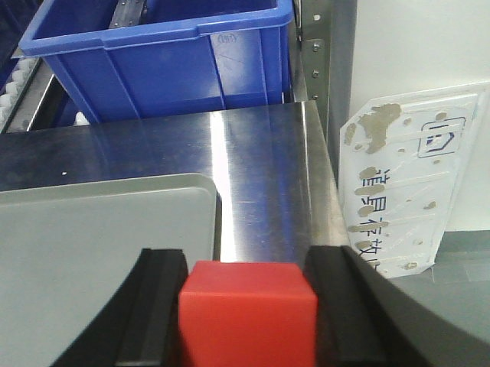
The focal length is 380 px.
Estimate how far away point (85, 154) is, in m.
0.534
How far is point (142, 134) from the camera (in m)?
0.548
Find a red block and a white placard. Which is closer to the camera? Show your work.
Red block: pixel (246, 317), depth ≈ 9.1 cm
White placard: pixel (405, 191), depth ≈ 95.7 cm
Comparison: 9.1 < 95.7
Closer: red block
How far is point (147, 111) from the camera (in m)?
0.581
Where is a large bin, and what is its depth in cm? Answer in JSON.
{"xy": [169, 54], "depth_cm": 50.4}
